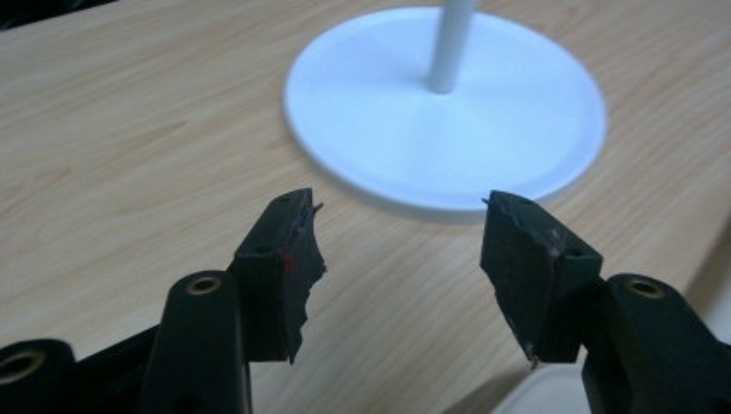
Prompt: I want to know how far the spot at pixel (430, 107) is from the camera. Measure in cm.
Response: Its depth is about 24.4 cm.

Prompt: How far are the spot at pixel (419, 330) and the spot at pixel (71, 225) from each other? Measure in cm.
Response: About 19.5 cm, straight-line.

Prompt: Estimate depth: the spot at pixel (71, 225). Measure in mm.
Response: 204 mm.

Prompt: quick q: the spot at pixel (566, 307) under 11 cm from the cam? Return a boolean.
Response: True

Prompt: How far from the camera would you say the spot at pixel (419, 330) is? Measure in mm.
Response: 171 mm.

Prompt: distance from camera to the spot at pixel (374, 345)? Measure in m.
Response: Estimated at 0.167 m.

